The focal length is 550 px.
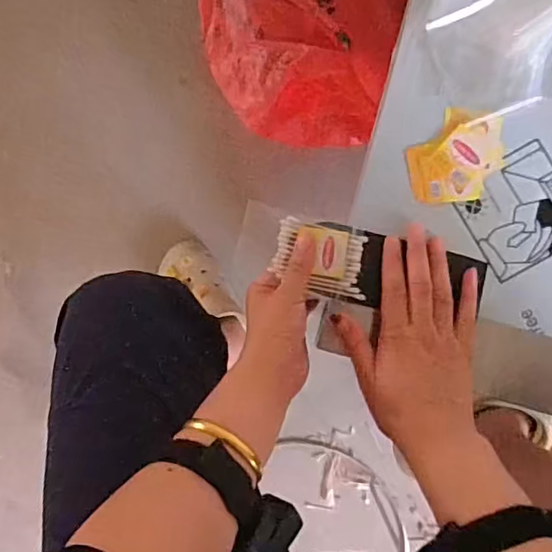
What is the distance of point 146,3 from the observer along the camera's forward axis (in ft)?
3.031

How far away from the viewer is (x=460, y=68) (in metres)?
0.478

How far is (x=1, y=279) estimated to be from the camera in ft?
3.002

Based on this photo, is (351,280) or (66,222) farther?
(66,222)

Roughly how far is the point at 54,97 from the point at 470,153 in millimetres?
764

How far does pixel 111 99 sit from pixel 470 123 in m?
0.691

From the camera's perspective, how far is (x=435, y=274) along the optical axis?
45.9 centimetres

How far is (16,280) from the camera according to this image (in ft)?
3.021

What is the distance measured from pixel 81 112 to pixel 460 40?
70.5cm

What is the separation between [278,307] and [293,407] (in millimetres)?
523

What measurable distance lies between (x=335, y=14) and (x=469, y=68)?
0.306 m

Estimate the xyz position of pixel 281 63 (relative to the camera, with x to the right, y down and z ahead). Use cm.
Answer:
(0.7, -29.3, 74.9)

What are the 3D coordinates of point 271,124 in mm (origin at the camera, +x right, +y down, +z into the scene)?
(-7, -223, 798)

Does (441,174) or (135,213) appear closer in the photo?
(441,174)

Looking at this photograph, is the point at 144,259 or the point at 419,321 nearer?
the point at 419,321

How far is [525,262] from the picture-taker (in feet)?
1.564

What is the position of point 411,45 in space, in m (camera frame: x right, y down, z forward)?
(0.116, -0.199, 0.474)

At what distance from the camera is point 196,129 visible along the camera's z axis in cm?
95.4

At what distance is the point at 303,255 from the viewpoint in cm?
45.1

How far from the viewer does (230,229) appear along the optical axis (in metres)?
0.955

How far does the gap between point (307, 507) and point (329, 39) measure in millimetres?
719
